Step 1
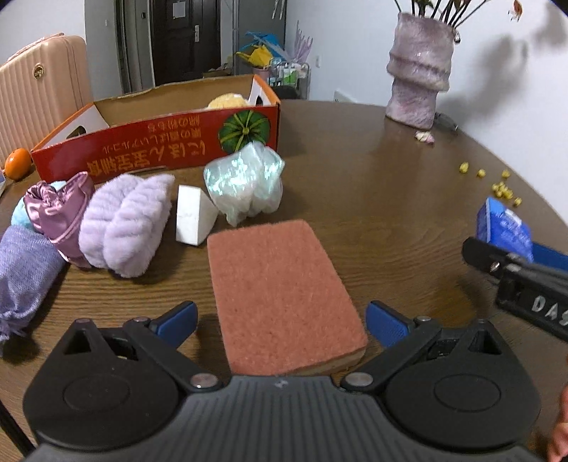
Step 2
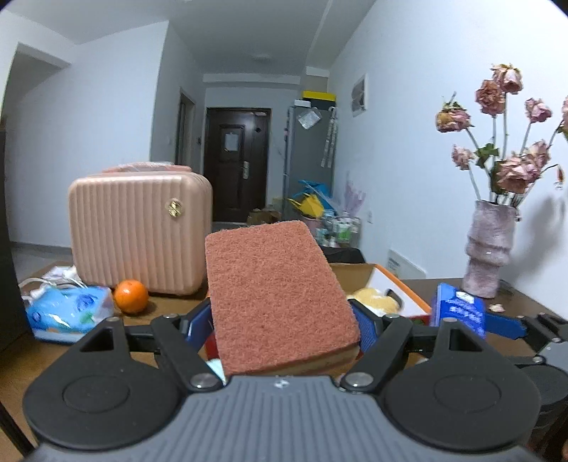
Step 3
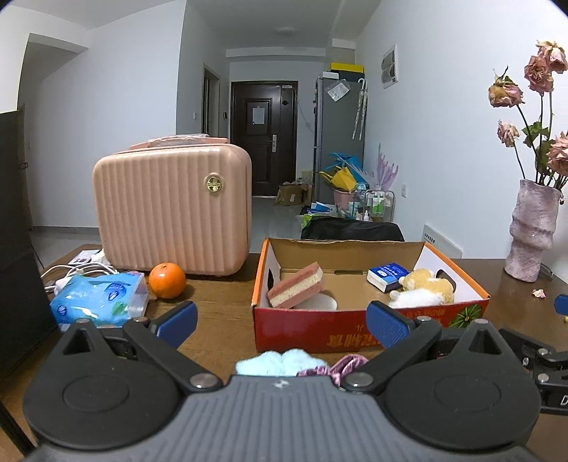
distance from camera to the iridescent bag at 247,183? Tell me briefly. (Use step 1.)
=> Close to 19.0 cm.
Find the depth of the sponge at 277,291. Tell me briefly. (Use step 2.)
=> The sponge at 277,291 sits about 13.0 cm away.
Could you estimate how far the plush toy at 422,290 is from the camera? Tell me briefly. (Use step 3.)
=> Somewhere near 34.9 cm.
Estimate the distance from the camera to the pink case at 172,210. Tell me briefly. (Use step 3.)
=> Somewhere near 41.6 cm.
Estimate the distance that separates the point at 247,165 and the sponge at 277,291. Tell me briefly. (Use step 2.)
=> My estimate is 464.9 cm.
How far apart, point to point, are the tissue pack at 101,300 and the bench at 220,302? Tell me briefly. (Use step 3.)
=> Around 18.5 cm, point to point.
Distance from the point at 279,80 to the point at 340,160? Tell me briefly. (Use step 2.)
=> About 232.5 cm, straight-line.
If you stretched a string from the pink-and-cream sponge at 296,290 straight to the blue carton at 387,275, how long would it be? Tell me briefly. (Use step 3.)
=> About 20.3 cm.
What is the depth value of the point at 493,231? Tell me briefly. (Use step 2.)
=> It's about 47.9 cm away.
